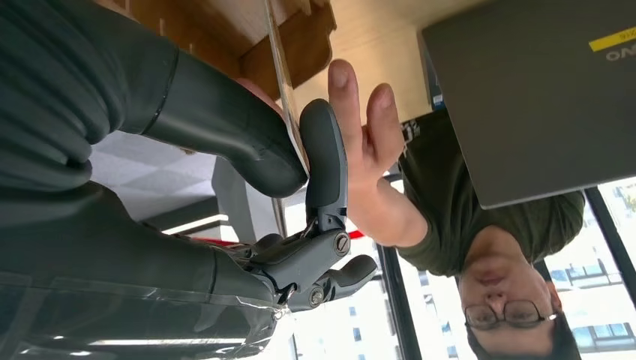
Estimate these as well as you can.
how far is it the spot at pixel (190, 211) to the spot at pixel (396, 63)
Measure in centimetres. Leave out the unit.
342
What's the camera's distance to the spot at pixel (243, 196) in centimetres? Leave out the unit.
142
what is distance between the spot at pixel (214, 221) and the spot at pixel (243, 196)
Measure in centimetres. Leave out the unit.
213
